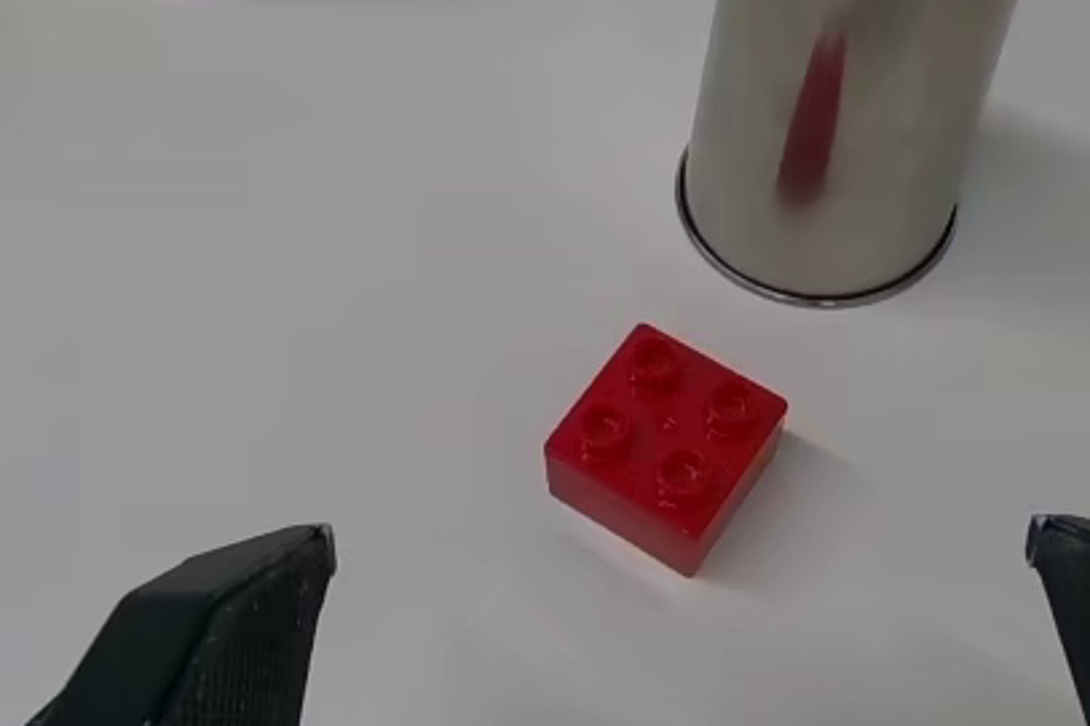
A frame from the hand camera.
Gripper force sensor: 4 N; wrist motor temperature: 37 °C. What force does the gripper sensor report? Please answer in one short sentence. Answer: The gripper force sensor reports 4 N.
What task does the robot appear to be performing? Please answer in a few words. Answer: Picking up a toy brick
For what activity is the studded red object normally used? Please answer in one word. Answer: Building
Edge to edge, how wide is the block seen at (668, 448)? Answer: 3.4 cm
What's the depth of the block seen at (668, 448) in this frame? Answer: 18.3 cm
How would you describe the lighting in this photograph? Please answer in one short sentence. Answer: The lighting is soft and somewhat dim, with faint shadows.
